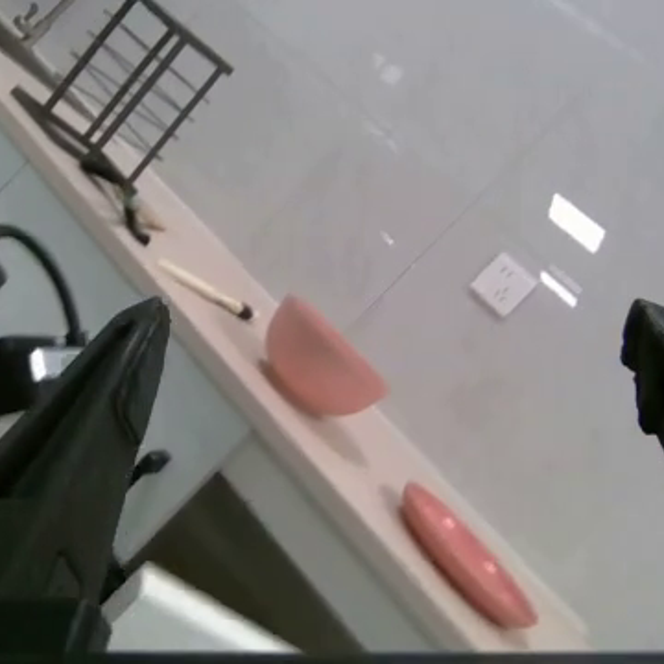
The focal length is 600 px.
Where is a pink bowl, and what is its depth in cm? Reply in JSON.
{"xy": [321, 375], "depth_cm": 54.7}
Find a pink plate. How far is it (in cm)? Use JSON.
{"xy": [486, 600], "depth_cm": 47.5}
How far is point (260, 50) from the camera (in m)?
1.318
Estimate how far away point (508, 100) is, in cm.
112.0
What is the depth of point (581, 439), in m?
0.972
